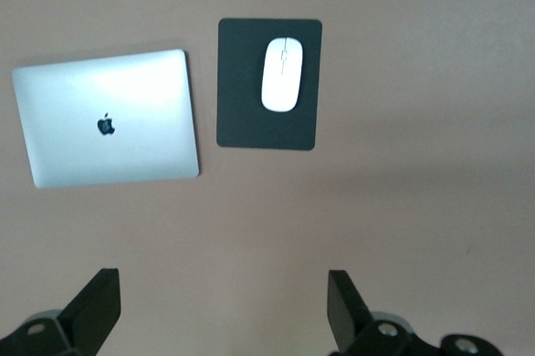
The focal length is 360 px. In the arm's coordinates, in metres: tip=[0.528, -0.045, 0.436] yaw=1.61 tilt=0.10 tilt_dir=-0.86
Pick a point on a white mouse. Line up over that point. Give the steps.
White mouse: at (284, 55)
Spot straight below the gripper: (260, 151)
Gap right in the picture ~ 0.039 m
Gap up in the picture ~ 0.155 m
Picture right, in the arm's axes = (cos(yaw), sin(yaw)) = (cos(1.61), sin(1.61)) = (-0.039, 0.999)
Picture up, in the arm's axes = (-sin(yaw), cos(yaw)) = (-0.999, -0.039)
Move = gap right * picture right + gap up * picture up = 0.039 * (-0.039, 0.999) + 0.155 * (-0.999, -0.039) = (-0.156, 0.033) m
Goal = tip + move = (0.528, -0.045) + (-0.156, 0.033) = (0.372, -0.012) m
Length of the move = sqrt((-0.156)**2 + 0.033**2) = 0.159 m
Lined up before the move (within 0.02 m)? 0.159 >= 0.02, so no
